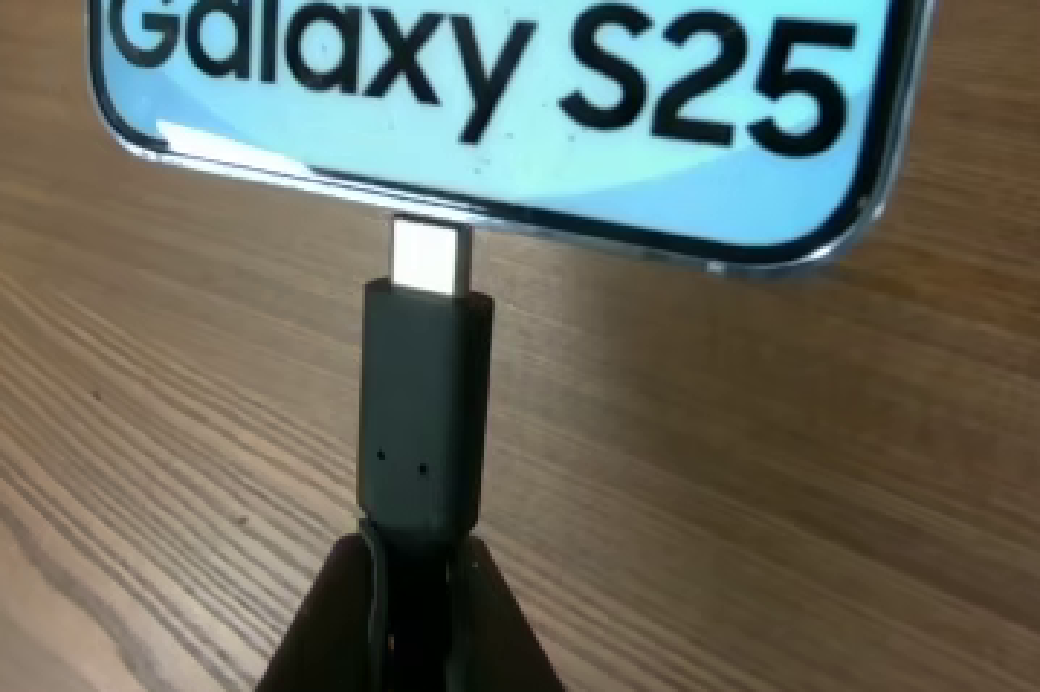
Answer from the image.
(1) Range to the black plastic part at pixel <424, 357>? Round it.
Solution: Around 9 cm.
